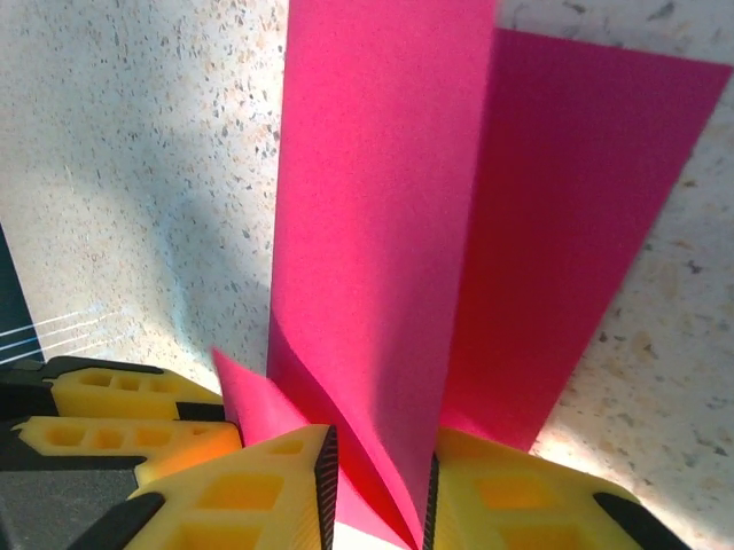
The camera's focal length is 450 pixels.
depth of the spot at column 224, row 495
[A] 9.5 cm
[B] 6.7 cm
B
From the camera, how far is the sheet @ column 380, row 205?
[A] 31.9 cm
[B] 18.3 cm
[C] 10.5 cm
C
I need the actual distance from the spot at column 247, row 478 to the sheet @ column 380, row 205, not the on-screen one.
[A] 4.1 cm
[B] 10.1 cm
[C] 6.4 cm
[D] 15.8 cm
C
